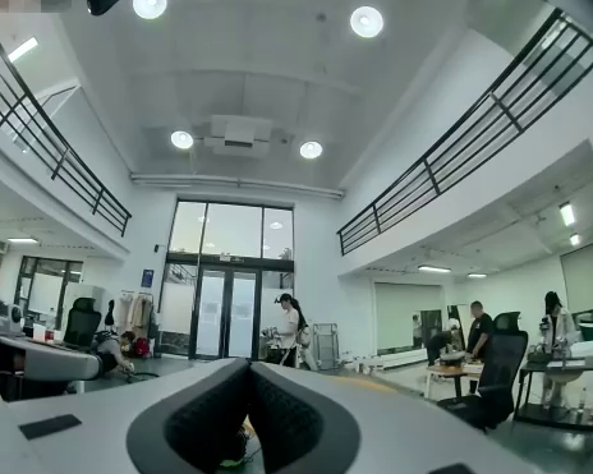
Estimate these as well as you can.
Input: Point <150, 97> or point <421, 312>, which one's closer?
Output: Point <150, 97> is in front.
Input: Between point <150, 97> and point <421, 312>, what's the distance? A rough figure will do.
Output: Just about 31 ft.
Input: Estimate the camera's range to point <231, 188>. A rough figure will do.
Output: 16 ft or so.
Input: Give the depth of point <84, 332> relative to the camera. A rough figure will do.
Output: I'd say 3 ft.
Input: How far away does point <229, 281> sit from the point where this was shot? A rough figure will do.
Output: Maybe 14 ft.
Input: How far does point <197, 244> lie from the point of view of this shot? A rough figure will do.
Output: I'd estimate 15 ft.
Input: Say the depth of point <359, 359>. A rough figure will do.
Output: 14 ft.
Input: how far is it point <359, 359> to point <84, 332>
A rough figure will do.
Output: Somewhere around 17 ft.
